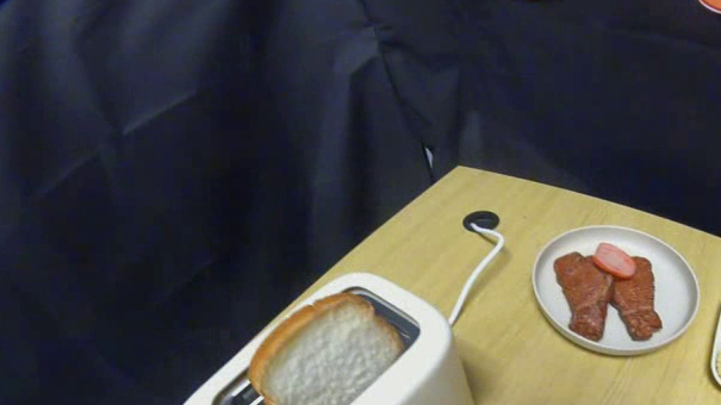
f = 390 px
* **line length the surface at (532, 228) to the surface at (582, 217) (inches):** 3.3
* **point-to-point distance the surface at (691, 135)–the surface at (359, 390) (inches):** 25.7
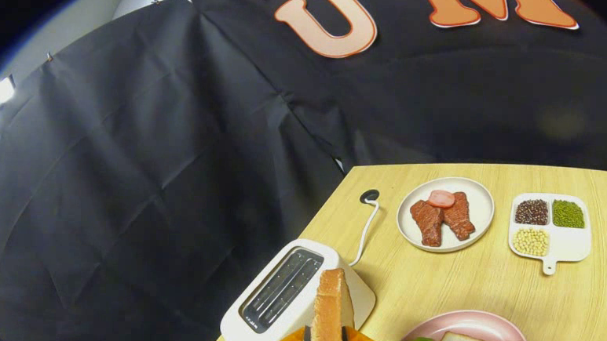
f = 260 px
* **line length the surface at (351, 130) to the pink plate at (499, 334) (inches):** 39.8
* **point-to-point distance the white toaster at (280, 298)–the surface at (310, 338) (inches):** 8.3
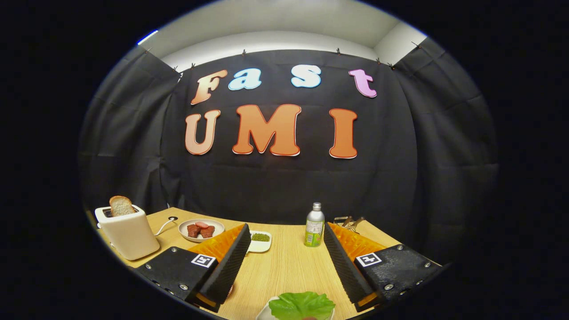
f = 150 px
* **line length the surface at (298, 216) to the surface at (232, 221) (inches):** 13.8
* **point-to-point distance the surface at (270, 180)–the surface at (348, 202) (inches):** 17.7
